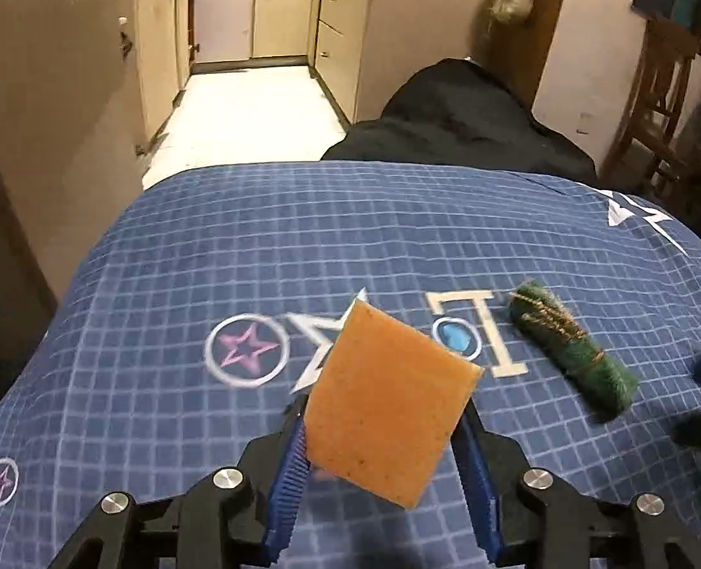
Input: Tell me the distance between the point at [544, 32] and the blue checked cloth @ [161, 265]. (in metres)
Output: ~1.381 metres
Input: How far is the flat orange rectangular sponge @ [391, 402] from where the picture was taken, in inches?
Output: ~3.7 inches
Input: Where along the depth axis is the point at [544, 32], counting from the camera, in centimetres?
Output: ~100.4 centimetres
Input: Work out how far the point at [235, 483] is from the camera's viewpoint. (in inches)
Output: ~2.9 inches
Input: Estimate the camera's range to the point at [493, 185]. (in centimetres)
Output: ~30.7 centimetres
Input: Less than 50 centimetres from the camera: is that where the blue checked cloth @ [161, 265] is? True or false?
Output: True
